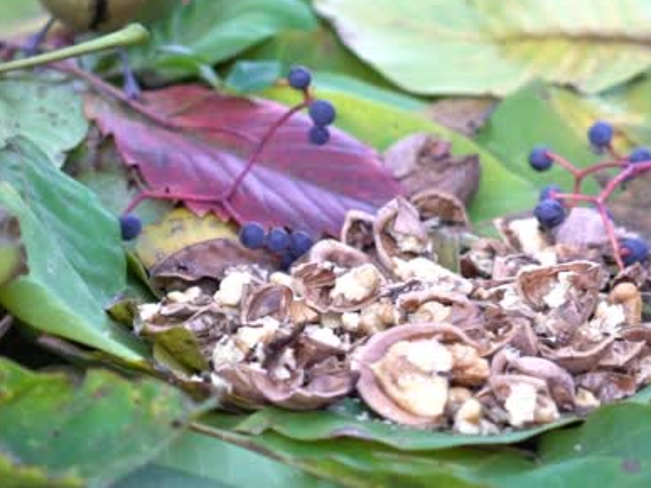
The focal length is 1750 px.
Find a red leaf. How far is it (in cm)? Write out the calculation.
Pixel: (221, 151)
Endpoints: (86, 110), (390, 198)
Size in pixels = √((390 - 86)² + (198 - 110)²) = 316 px
Real size ≈ 12.4 cm
Distance = focal length × real size / size in pixels = 1750 × 12.4 / 316 = 68.7 cm
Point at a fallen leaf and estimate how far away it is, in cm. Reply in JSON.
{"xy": [500, 24], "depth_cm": 83.9}
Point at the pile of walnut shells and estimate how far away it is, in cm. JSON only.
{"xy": [469, 319], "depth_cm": 58.2}
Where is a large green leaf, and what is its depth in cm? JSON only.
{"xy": [402, 436], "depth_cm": 53.7}
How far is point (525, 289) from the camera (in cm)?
60.5
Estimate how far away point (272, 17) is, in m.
0.824
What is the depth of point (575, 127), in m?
0.760
